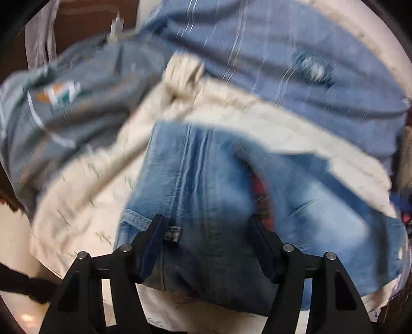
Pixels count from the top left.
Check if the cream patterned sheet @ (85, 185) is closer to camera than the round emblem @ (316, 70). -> yes
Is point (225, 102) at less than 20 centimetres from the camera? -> no
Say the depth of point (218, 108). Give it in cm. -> Maybe 31.2 centimetres.
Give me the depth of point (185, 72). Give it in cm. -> Maybe 27.1 centimetres.
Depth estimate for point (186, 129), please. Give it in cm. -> Looks like 16.3 centimetres.
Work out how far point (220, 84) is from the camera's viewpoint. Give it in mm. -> 357 millimetres, roughly.
